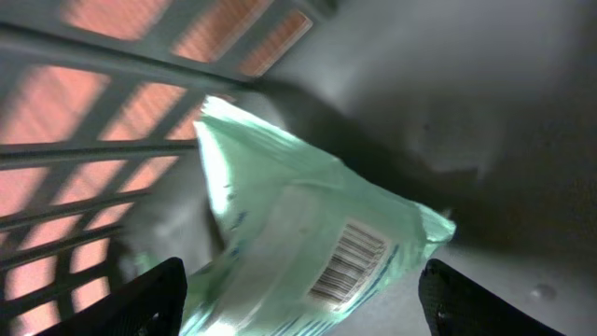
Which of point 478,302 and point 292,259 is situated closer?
point 478,302

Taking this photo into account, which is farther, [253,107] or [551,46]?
[253,107]

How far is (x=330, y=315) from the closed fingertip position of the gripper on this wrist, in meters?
0.018

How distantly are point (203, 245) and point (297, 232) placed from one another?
0.083 metres

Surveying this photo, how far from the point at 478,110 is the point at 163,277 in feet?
0.353

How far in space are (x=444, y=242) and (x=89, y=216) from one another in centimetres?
13.5

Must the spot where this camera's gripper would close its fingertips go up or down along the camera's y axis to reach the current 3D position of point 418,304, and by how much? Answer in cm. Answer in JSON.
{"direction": "down", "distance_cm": 1.9}

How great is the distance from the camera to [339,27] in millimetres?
98

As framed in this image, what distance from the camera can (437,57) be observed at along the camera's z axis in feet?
0.315

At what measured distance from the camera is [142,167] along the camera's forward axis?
0.111m

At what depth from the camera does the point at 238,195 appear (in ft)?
0.288

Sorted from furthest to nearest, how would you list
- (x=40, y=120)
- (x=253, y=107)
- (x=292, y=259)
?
(x=253, y=107) → (x=292, y=259) → (x=40, y=120)

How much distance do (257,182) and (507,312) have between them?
0.066 meters

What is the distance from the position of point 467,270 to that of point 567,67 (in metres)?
0.071

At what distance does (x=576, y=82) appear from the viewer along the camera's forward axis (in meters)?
0.086

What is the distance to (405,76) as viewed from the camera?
3.97 inches

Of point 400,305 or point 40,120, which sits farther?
point 400,305

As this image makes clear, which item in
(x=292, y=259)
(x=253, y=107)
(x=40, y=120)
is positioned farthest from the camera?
(x=253, y=107)

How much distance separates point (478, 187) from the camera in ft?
0.330

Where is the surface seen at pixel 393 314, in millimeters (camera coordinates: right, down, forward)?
(37, 58, 120)

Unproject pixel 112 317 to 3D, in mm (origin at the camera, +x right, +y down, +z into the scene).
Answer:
(-39, 31, 63)

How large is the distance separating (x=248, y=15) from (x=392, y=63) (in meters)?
0.051

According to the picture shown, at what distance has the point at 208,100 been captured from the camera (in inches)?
3.81

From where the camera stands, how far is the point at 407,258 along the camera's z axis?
9.8 cm

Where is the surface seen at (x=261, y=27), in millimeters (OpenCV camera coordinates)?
(-10, -38, 82)

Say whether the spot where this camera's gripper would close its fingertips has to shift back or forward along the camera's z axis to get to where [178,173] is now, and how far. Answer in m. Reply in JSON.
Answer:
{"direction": "forward", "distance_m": 0.038}

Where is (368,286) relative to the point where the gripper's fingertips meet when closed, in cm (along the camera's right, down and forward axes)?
(2.3, 0.4, 0.0)
